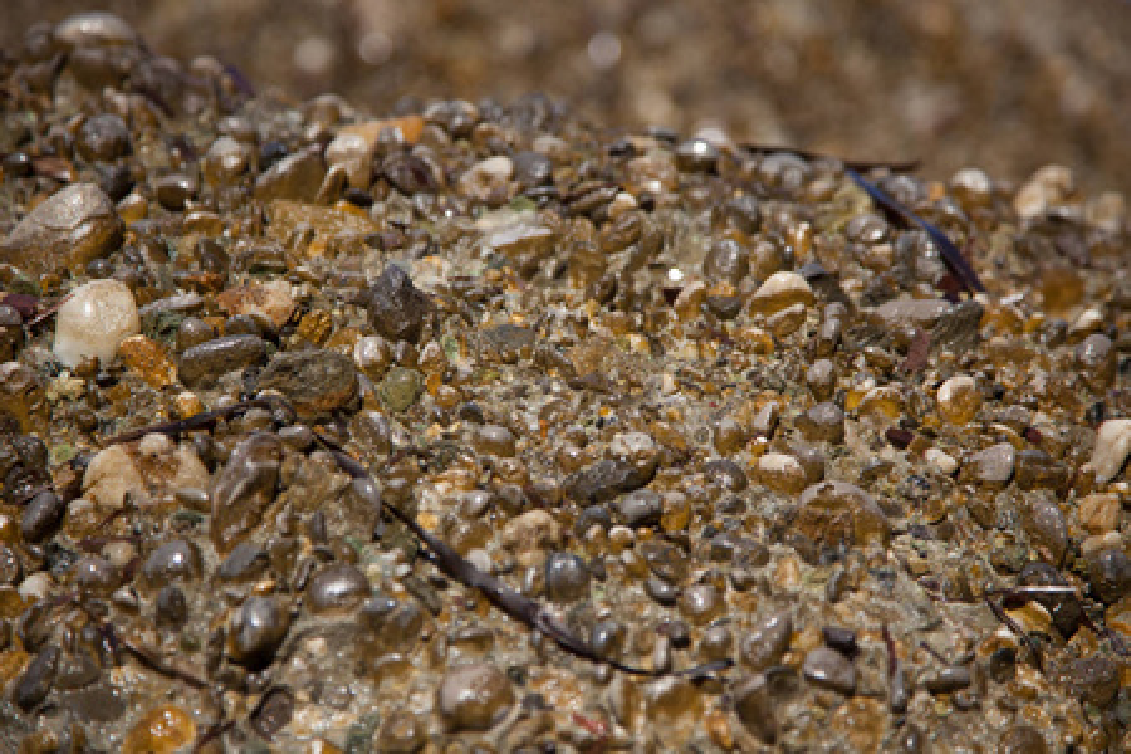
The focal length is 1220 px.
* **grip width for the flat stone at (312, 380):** 1cm
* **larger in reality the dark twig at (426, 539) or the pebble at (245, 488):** The dark twig
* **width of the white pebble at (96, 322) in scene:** 1cm
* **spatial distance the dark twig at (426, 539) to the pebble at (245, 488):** 2cm
